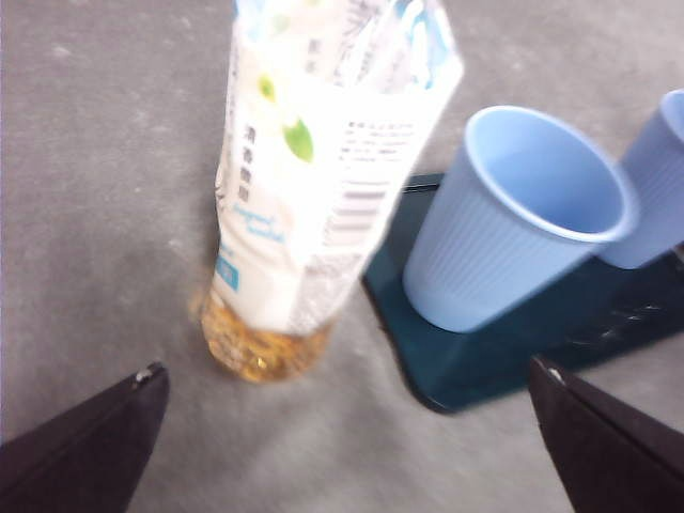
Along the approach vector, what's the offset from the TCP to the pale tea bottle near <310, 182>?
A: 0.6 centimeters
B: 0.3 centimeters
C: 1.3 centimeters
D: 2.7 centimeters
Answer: D
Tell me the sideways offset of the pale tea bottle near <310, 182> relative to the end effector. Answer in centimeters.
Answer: 1.2 centimeters left
